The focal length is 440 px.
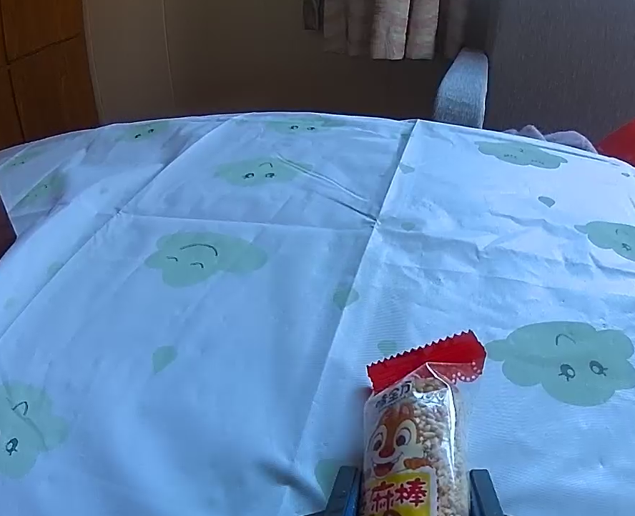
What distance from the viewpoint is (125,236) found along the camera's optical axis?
24.5cm

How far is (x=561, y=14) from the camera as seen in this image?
0.73 meters

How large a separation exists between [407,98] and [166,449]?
49.18 inches

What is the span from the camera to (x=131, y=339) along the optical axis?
17.5 cm

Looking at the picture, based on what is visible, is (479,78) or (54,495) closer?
(54,495)

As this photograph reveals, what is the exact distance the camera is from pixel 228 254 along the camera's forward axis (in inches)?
8.65

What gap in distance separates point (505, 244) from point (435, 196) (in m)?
0.06

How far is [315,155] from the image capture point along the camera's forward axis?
12.35 inches

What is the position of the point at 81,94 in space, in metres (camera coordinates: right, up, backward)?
(-0.985, 0.721, -1.544)

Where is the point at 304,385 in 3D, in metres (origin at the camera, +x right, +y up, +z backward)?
(-0.005, -0.043, -0.147)

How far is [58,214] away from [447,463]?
28.6cm

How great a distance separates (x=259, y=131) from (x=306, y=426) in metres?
0.29

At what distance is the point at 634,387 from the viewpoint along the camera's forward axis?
0.13m

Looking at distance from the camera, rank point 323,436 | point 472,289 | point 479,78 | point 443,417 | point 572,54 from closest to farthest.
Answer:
1. point 443,417
2. point 323,436
3. point 472,289
4. point 479,78
5. point 572,54

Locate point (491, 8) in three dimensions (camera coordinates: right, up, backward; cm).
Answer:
(33.8, 58.7, -82.1)

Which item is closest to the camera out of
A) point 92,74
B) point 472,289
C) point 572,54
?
point 472,289

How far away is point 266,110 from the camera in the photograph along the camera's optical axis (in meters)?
1.41

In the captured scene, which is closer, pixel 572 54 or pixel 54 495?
pixel 54 495

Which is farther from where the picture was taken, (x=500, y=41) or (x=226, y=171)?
(x=500, y=41)

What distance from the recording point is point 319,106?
1.33 meters

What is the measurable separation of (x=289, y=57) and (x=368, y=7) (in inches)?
17.56

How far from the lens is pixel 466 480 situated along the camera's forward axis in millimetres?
91

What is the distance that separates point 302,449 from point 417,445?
4.4 centimetres
